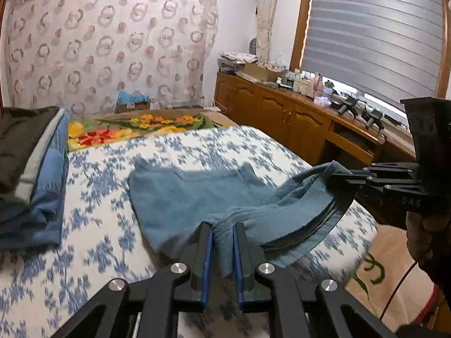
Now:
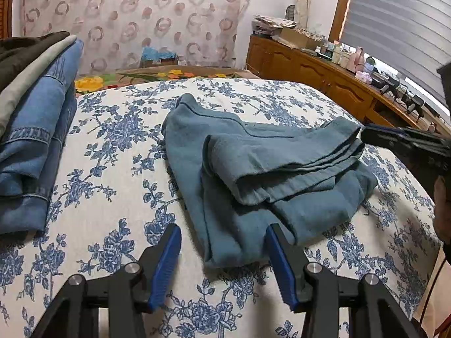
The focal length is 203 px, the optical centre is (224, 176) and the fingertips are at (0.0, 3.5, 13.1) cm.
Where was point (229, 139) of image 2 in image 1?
[168, 186]
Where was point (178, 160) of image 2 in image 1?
[137, 201]
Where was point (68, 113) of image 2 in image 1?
[65, 169]
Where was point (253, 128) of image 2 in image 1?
[188, 175]
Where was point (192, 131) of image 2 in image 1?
[144, 182]
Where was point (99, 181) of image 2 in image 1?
[91, 215]
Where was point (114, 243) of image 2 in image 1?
[102, 249]
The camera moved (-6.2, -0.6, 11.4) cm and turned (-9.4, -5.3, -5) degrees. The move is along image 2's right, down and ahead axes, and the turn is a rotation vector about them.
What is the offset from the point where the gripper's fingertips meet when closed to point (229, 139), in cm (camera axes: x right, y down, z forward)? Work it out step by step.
In image 1: (168, 186)
Lens distortion: too large to triangulate
Depth ≈ 13.4 cm
Right of the camera = (x − centre x) × depth / focal length = (229 − 224) × 13.4 / 203 = 0.3 cm
Down from the camera = (y − centre y) × depth / focal length = (139 − 176) × 13.4 / 203 = -2.4 cm
From the fingertips = (right, down, depth) − fingertips = (0.3, -2.4, 13.4) − (0.0, 3.5, 13.1) = (0.3, -5.9, 0.3) cm
Between the fingers? no
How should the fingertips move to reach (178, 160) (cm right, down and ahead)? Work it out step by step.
In image 1: (137, 201)
Lens distortion: too large to triangulate
Depth ≈ 16.6 cm
Right of the camera = (x − centre x) × depth / focal length = (178 − 224) × 16.6 / 203 = -3.8 cm
Down from the camera = (y − centre y) × depth / focal length = (160 − 176) × 16.6 / 203 = -1.3 cm
From the fingertips = (right, down, depth) − fingertips = (-3.8, -1.3, 16.6) − (0.0, 3.5, 13.1) = (-3.8, -4.8, 3.5) cm
Between the fingers? no
